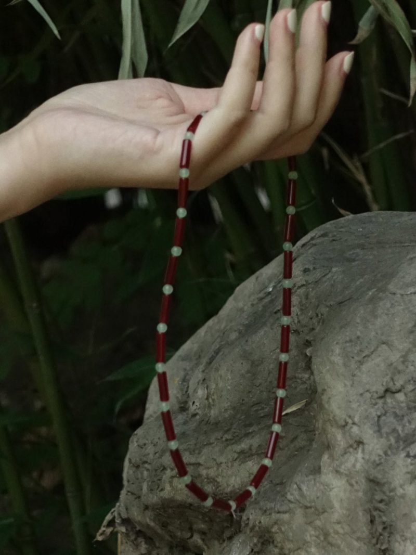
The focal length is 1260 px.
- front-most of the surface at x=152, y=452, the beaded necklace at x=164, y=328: the beaded necklace at x=164, y=328
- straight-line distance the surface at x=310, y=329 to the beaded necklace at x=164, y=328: 14 cm
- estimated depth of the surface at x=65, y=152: 67 cm
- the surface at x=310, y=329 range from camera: 79 cm
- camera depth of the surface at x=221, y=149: 65 cm
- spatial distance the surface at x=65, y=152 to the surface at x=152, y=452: 26 cm
